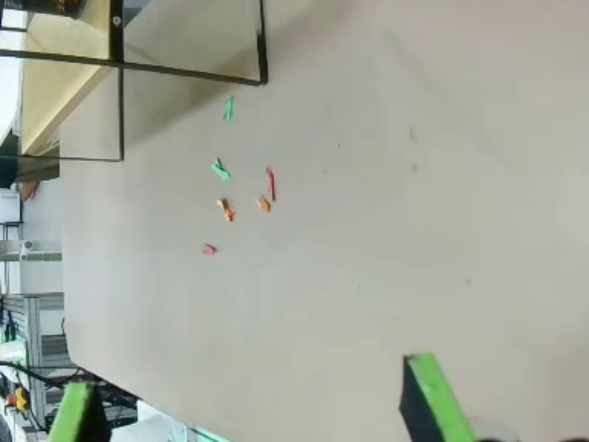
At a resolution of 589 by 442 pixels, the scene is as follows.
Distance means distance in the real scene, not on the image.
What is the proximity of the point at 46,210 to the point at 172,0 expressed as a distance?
5.122m

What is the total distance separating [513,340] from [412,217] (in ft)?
0.376

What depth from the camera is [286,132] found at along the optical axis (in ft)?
1.653

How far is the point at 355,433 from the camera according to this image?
43.4 centimetres

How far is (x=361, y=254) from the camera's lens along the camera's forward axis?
430mm

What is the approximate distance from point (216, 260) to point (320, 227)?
0.181 m

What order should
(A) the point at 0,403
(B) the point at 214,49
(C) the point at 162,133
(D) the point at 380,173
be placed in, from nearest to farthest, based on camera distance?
(D) the point at 380,173, (B) the point at 214,49, (C) the point at 162,133, (A) the point at 0,403

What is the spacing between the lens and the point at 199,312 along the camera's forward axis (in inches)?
25.10

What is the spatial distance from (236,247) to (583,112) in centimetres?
38.1

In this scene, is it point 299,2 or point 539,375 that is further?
point 299,2

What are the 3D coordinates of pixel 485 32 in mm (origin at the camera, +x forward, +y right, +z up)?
(332, 127, 122)

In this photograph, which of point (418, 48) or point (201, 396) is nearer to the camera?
point (418, 48)

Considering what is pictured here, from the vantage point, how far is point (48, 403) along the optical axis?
221.0 centimetres

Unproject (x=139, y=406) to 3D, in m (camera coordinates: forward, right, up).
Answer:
(1.146, -0.338, -0.416)

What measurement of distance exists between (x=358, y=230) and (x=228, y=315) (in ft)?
0.722

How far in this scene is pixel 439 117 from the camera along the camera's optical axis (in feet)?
1.207

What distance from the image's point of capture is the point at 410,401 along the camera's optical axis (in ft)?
0.435

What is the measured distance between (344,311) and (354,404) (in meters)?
0.078

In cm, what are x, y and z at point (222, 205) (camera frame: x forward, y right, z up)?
(59.3, -7.8, 1.7)

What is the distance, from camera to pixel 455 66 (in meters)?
0.354

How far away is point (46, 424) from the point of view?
2186 mm

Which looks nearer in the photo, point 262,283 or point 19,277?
point 262,283

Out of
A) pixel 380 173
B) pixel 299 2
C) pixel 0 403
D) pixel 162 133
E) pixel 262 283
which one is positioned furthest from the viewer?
pixel 0 403
